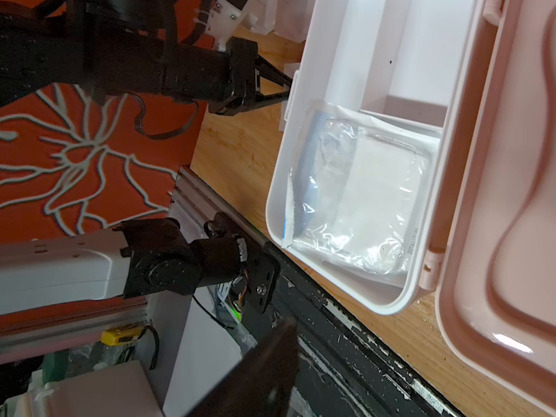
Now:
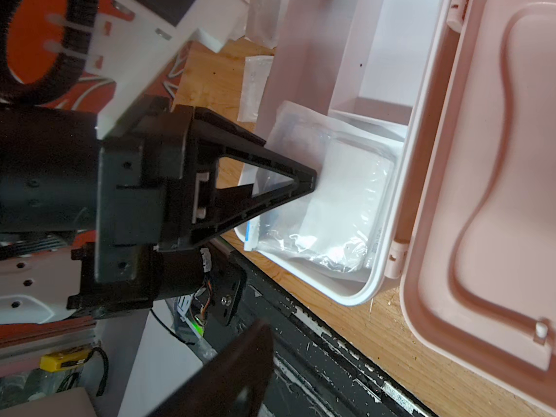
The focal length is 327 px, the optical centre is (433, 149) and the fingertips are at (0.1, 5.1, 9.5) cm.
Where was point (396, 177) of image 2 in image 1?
[432, 177]
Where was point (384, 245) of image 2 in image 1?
[420, 248]
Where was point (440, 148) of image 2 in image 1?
[477, 148]
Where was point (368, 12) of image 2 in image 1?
[398, 5]
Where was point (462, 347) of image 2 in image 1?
[497, 362]
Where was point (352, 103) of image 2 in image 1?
[383, 101]
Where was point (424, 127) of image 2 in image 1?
[460, 126]
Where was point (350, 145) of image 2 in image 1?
[382, 141]
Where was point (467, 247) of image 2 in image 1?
[507, 254]
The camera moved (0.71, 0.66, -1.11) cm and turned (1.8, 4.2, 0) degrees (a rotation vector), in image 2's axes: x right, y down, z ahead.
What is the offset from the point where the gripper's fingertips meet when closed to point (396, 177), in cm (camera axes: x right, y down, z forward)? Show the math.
Match in image 1: (432, 177)
Lens distortion: small, but non-square pixels can throw off triangulation
Depth by eye: about 20.5 cm
Right of the camera: about -2.3 cm
Down from the camera: about 1.6 cm
From the fingertips = (right, down, depth) - fingertips = (-2.3, 1.6, 20.5) - (0.1, 5.1, 9.5) = (-2.4, -3.5, 11.0) cm
Between the fingers? no
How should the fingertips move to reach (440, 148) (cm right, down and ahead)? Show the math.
Match in image 1: (477, 148)
Lens distortion: small
Without the rotation = (477, 148) rotated by (-1.8, -4.2, 0) degrees = (453, 158)
Shift in x = 453 - 440 = 13 px
Pixels from centre = 453 - 433 = 20 px
Depth = (focal length * move right - pixels from centre * move ahead) / shift = (327 * 0.71 - 20 * (-1.11)) / 13 = (232.17 - (-22.2)) / 13 = 254.37 / 13 = 19.6 cm
Right of the camera = (x - centre x) * depth / focal length = (440 - 433) * 19.6 / 327 = 0.4 cm
Down from the camera = (y - centre y) * depth / focal length = (148 - 149) * 19.6 / 327 = -0.1 cm
From the fingertips = (right, down, depth) - fingertips = (0.4, -0.1, 19.6) - (0.1, 5.1, 9.5) = (0.3, -5.2, 10.1) cm
Between the fingers? no
